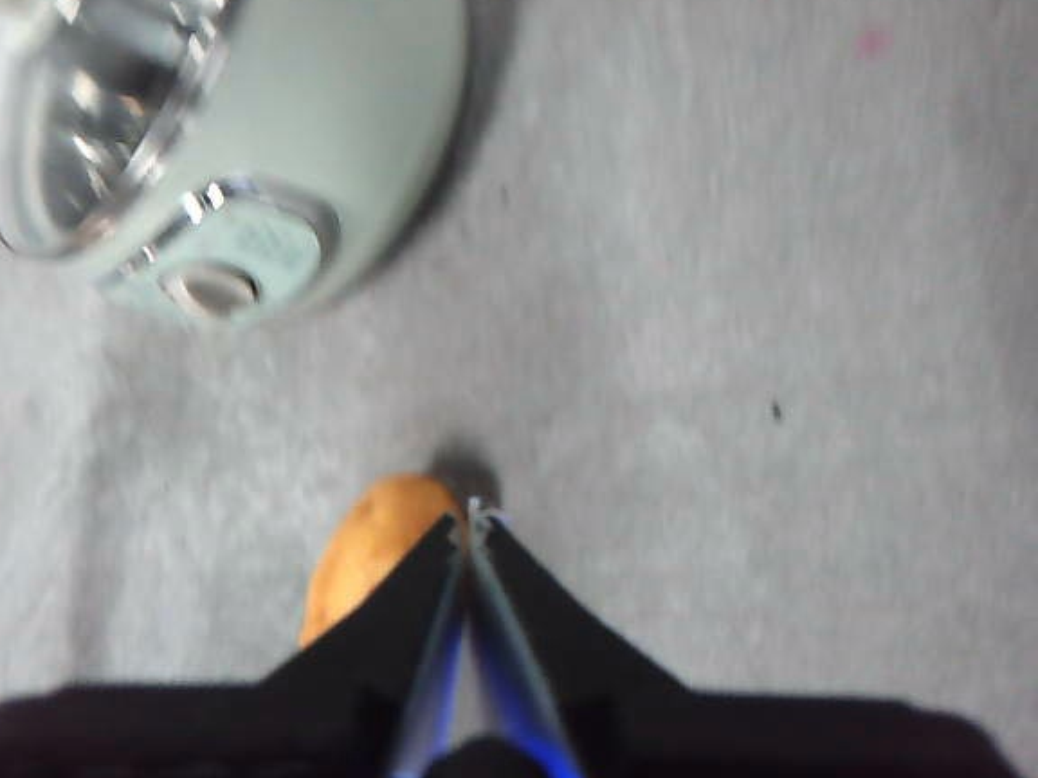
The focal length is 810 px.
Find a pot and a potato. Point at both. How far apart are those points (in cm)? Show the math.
Pot: pixel (247, 125), depth ≈ 31.6 cm
Potato: pixel (368, 548), depth ≈ 32.1 cm
Gap across the image ≈ 17.2 cm
Depth gap = 32.1 − 31.6 = 0.5 cm
Distance = √(gap across the image² + depth gap²) = √(17.2² + 0.5²) = 17.2 cm
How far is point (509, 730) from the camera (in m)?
0.10
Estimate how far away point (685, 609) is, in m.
0.29
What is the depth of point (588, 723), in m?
0.07
